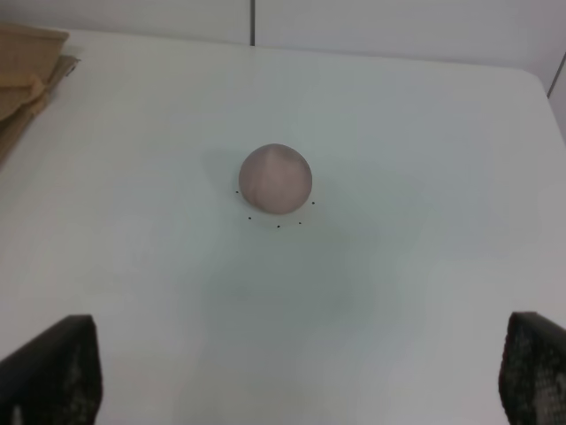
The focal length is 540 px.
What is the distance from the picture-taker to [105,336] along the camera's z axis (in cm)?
42.6

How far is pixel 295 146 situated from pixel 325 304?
0.668ft

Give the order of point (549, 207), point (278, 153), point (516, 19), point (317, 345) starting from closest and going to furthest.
point (317, 345)
point (278, 153)
point (549, 207)
point (516, 19)

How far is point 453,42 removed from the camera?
72.5cm

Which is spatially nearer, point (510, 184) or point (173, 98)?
point (510, 184)

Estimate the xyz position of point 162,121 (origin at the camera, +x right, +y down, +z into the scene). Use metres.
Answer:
(-0.138, -0.103, 0.609)

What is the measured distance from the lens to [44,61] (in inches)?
24.63

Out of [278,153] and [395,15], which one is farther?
[395,15]

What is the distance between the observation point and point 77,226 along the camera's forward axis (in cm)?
50.1

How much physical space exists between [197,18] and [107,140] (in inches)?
9.68

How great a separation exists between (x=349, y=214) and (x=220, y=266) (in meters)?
0.137

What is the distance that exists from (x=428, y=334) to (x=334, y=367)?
0.274 ft

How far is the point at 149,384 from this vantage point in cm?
40.1

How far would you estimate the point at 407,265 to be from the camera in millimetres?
484

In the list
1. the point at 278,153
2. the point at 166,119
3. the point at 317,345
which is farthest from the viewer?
the point at 166,119

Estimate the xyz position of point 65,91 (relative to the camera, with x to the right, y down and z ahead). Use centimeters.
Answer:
(-25.7, -14.3, 63.9)

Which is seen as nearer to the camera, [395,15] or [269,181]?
[269,181]

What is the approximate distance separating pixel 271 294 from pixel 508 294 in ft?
0.671

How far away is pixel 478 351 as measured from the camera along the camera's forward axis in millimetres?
429

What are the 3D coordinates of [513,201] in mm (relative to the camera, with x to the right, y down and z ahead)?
(228, -12, 543)

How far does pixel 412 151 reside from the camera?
23.26 inches

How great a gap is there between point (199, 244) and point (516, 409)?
40.0cm

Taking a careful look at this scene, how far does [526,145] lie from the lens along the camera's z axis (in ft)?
1.985
